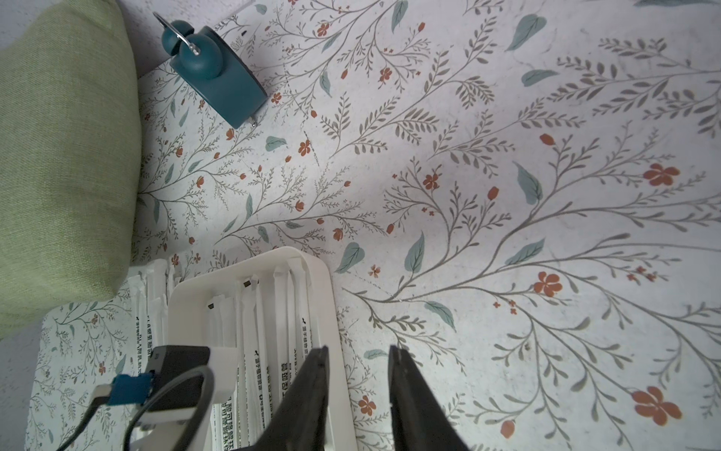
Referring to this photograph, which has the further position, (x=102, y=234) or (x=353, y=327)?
(x=102, y=234)

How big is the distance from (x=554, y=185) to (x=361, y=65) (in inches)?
8.11

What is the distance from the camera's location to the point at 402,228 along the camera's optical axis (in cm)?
22.1

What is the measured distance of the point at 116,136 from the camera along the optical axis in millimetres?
344

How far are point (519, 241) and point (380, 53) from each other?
8.33 inches

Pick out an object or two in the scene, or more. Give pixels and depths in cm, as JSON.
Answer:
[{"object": "storage box", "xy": [249, 270], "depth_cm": 26.2}, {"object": "floral cloth", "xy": [506, 195], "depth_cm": 19.1}, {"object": "teal alarm clock", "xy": [219, 78], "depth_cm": 25.8}]

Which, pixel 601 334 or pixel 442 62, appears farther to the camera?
pixel 442 62

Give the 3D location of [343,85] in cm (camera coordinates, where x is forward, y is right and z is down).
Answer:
(27.1, -1.5, -13.6)

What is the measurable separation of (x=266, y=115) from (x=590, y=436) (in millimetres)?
388

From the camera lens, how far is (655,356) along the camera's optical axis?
0.147 m

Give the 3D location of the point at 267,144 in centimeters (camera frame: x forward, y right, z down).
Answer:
(30.4, -10.9, -8.7)

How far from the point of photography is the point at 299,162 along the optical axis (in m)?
0.280

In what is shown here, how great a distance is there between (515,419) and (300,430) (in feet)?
0.585

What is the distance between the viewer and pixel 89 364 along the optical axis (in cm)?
39.5

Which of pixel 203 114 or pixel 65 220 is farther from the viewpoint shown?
pixel 203 114

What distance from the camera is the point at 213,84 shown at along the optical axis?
0.844 ft

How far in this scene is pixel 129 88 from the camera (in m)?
0.382

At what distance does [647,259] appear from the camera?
0.154 meters
